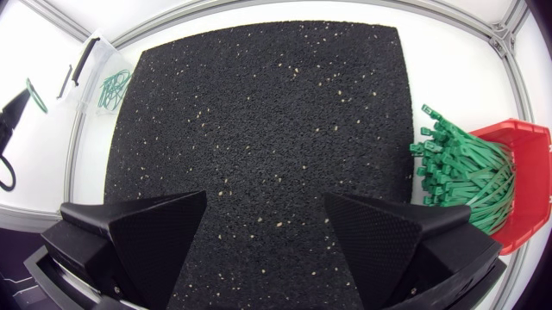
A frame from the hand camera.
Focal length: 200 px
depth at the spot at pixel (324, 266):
0.204 metres
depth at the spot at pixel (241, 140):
0.271 metres
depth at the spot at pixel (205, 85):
0.313 metres
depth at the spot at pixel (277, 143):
0.256 metres
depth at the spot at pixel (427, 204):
0.135 metres
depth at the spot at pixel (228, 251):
0.242 metres
